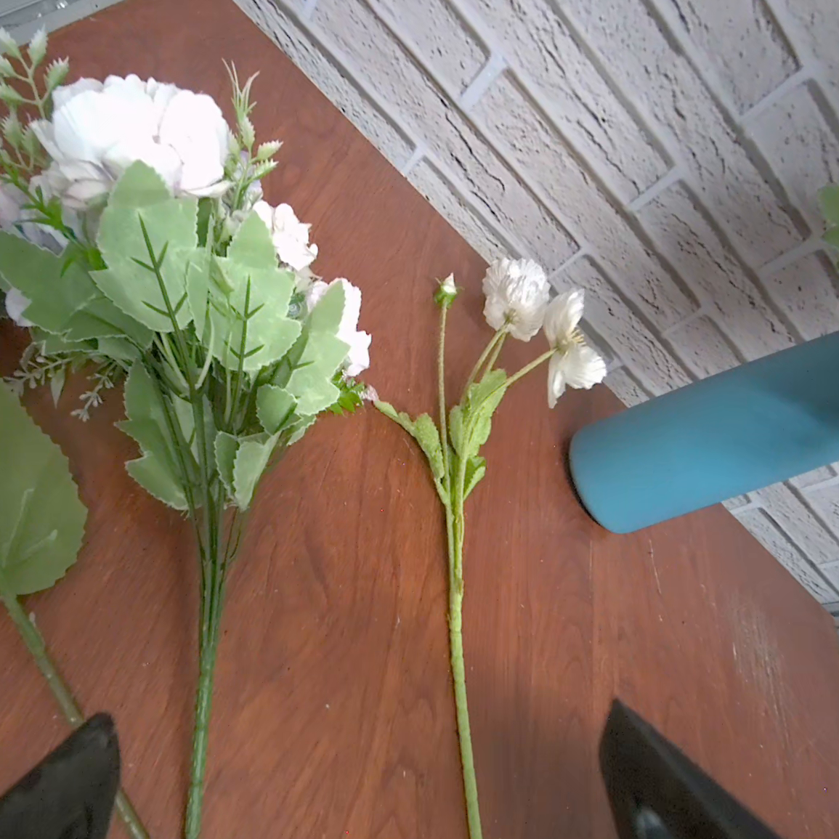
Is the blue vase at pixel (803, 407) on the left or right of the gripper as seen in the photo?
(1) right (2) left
(1) right
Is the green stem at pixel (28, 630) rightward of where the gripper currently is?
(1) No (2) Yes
(1) No
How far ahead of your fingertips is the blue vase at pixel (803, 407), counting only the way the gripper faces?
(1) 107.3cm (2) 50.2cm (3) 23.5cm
(3) 23.5cm
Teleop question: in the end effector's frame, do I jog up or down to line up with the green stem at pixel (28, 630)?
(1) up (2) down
(2) down
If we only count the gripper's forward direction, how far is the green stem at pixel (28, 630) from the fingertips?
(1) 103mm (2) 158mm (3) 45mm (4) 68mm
(4) 68mm
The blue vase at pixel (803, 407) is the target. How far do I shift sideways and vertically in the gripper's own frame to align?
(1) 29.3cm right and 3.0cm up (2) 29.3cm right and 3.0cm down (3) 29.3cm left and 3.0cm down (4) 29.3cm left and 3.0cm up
(2) 29.3cm right and 3.0cm down
